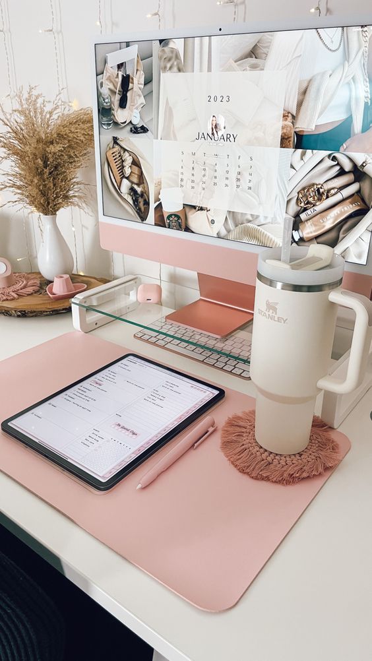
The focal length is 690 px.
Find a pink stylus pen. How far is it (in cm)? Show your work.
Pixel: (179, 450)
Opposite edges: (136, 487), (214, 419)
Size in the image = sqrt((214 - 136)^2 + (487 - 419)^2) = 103 px
True size: about 13.6 cm
Distance = focal length * true size / size in the image = 690 * 13.6 / 103 = 91.1 cm
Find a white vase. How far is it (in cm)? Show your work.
Pixel: (53, 251)
Opposite edges: (48, 216), (57, 275)
Size in the image = sqrt((57 - 48)^2 + (275 - 216)^2) = 60 px
True size: about 12.6 cm
Distance = focal length * true size / size in the image = 690 * 12.6 / 60 = 144.9 cm
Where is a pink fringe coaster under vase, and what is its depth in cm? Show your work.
Pixel: (274, 462)
Opposite edges: (221, 443), (340, 460)
Size in the image = sqrt((340 - 221)^2 + (460 - 443)^2) = 120 px
True size: about 15.6 cm
Distance = focal length * true size / size in the image = 690 * 15.6 / 120 = 89.7 cm
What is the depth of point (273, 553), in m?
0.77
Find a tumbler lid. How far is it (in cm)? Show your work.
Pixel: (299, 275)
Opposite edges: (258, 266), (342, 275)
Size in the image = sqrt((342 - 258)^2 + (275 - 266)^2) = 84 px
True size: about 9.9 cm
Distance = focal length * true size / size in the image = 690 * 9.9 / 84 = 81.3 cm
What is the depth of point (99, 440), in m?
0.92
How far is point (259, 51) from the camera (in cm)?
94.5
